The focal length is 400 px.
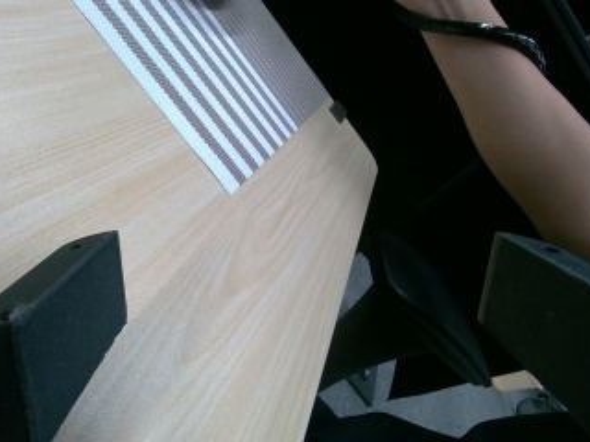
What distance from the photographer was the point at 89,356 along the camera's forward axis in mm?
76

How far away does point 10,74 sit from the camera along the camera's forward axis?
14.5 cm

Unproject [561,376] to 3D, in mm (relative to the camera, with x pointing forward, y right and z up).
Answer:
(79, 50, -30)

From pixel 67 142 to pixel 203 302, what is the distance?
85 mm

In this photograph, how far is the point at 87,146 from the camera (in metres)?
0.159

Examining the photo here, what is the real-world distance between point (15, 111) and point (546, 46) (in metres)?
1.238

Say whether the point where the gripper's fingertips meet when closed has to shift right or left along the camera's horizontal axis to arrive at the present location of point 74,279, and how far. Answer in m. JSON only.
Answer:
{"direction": "left", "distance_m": 0.041}

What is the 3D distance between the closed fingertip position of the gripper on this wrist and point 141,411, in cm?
7.6

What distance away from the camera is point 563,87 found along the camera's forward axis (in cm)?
107.9

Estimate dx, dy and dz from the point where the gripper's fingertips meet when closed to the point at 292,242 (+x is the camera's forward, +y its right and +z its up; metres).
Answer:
(0.137, -0.004, -0.006)

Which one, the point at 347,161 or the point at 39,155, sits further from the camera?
the point at 347,161

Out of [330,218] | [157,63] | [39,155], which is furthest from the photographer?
[330,218]

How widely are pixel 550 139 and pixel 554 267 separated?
12.29 inches

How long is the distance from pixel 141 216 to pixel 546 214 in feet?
1.122

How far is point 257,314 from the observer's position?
0.193 m

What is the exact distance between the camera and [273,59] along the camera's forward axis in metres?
0.385

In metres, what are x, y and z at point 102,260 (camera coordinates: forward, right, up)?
(0.079, -0.039, -0.008)

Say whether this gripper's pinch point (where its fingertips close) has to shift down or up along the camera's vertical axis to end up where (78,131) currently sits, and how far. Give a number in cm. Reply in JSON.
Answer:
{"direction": "up", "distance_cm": 4.5}

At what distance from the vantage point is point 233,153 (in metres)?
0.246

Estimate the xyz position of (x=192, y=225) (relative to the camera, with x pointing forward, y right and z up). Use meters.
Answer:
(0.186, -0.049, -0.002)

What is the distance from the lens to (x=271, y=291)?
21.1cm

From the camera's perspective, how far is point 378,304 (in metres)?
0.440

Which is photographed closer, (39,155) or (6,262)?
(6,262)

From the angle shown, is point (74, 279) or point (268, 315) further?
point (268, 315)

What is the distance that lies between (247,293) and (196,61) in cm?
16.5

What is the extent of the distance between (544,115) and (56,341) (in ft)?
1.252

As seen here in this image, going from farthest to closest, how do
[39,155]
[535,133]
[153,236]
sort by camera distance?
[535,133]
[153,236]
[39,155]
